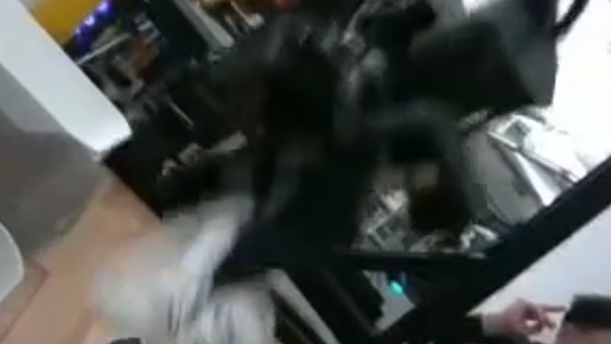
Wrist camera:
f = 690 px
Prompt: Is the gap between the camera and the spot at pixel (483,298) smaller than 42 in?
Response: Yes

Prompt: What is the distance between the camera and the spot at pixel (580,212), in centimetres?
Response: 75.5 cm

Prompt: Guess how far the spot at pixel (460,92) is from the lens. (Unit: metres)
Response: 0.335 m

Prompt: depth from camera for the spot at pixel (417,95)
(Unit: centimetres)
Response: 34.1 cm

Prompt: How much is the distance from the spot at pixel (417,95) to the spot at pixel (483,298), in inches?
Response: 20.0 in

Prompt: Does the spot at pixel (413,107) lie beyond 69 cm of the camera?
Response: No

